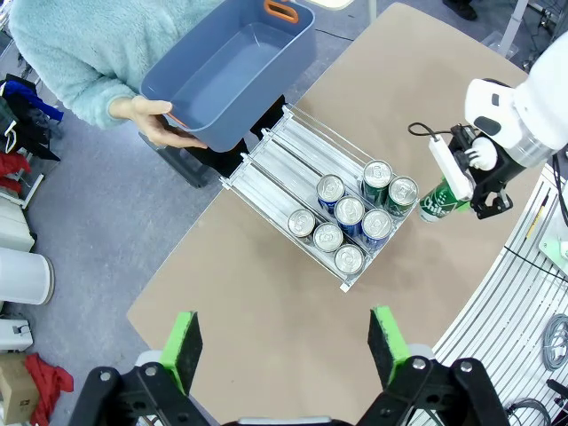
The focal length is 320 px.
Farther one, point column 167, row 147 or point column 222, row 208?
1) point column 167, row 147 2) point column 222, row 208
1)
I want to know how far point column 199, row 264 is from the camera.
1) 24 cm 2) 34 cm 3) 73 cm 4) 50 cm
3)
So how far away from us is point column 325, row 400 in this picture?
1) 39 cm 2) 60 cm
2)
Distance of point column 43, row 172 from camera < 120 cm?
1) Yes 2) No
2)
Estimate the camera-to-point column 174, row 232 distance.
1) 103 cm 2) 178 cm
2)
